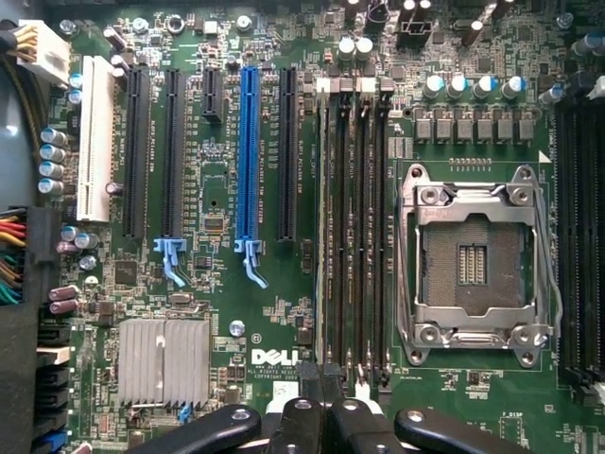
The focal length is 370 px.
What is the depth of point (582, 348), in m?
0.187
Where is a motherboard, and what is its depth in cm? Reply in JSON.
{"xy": [286, 184], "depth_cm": 19.5}
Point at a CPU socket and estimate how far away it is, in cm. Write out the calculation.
Location: (474, 257)
Endpoints: (474, 349), (475, 183)
Span in the image = √((475 − 474)² + (349 − 183)²) = 166 px
Actual span ≈ 8.4 cm
Distance from the camera = focal length × actual span / span in the image = 370 × 8.4 / 166 = 18.7 cm
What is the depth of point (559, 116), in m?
0.193
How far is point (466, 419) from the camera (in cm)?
19.0
